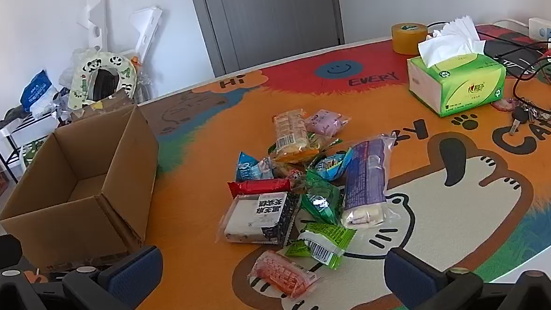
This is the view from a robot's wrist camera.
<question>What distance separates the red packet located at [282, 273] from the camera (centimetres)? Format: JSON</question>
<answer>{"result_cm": 29}</answer>
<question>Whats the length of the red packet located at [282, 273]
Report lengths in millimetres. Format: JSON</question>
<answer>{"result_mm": 53}</answer>
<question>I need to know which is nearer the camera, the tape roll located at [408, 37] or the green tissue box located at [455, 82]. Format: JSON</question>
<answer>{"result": "green tissue box"}</answer>
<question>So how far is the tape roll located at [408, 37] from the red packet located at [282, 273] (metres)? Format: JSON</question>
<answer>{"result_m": 0.56}</answer>
